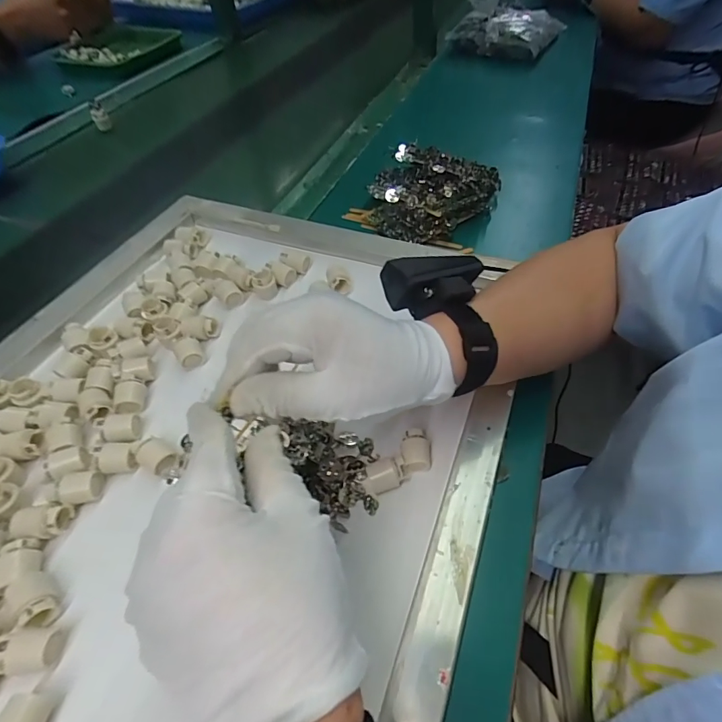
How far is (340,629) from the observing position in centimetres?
16.9

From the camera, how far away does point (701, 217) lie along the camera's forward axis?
259mm

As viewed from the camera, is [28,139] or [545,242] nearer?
[545,242]

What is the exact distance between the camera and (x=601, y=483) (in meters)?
0.315

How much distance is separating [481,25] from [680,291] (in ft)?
2.821

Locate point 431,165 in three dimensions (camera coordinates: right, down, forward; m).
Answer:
(0.086, -0.231, 0.501)

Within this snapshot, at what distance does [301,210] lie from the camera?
1.797 ft

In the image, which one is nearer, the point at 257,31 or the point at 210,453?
the point at 210,453

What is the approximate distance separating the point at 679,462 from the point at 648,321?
4.78 inches

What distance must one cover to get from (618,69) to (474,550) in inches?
51.20

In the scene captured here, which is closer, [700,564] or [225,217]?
[700,564]

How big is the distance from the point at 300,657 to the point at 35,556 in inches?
9.02

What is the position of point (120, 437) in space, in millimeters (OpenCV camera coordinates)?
(-172, 54, 349)

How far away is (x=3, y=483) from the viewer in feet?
1.067

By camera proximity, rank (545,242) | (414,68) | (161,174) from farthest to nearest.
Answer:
(414,68) → (161,174) → (545,242)

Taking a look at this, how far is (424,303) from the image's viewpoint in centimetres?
28.2

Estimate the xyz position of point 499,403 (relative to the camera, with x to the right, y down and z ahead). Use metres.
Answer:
(0.109, 0.032, 0.329)

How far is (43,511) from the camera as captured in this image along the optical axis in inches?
12.32

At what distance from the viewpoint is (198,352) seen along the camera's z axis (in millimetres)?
389

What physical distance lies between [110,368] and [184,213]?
0.216 metres

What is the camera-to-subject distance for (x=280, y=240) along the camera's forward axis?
1.602ft

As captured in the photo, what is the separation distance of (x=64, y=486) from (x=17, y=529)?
3.2 centimetres

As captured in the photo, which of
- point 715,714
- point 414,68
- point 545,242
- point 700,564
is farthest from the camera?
point 414,68
